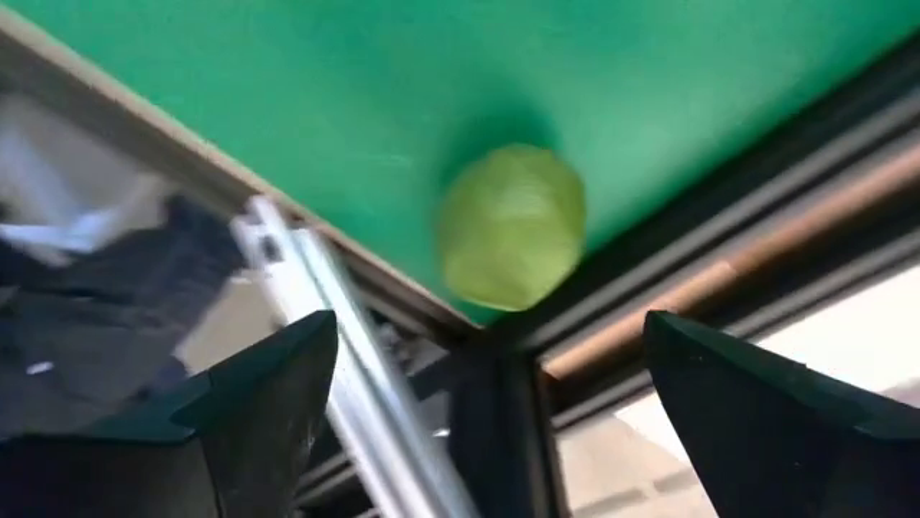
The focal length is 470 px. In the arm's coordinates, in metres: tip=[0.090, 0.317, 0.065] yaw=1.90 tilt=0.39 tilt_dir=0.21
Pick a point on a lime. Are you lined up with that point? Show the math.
Lime: at (512, 223)
Going straight down, the gripper lands at: (503, 258)
Error right in the image: about 0.002 m
Error up in the image: about 0.010 m
Image right, in the arm's axes = (cos(yaw), sin(yaw)) = (cos(1.90), sin(1.90)) = (-0.323, 0.946)
Image up, in the arm's axes = (-sin(yaw), cos(yaw)) = (-0.946, -0.323)
Move = error right * image right + error up * image up = 0.002 * (-0.323, 0.946) + 0.010 * (-0.946, -0.323) = (-0.010, -0.001) m
Goal = tip + move = (0.090, 0.317) + (-0.010, -0.001) = (0.080, 0.316) m
Distance to move = sqrt((-0.010)^2 + (-0.001)^2) = 0.010 m
Lined up (within 0.02 m)? 0.010 < 0.02, so yes
